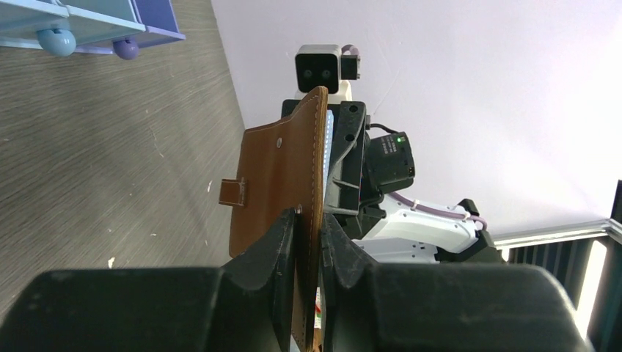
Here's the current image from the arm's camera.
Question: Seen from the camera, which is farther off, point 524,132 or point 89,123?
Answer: Point 524,132

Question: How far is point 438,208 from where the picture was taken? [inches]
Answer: 18.6 inches

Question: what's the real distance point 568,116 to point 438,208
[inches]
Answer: 22.3 inches

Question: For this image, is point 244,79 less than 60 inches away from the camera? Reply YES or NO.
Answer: YES

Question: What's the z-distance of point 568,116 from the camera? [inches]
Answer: 30.3 inches

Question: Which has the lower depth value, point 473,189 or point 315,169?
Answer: Point 315,169

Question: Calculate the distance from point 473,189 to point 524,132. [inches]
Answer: 7.3 inches

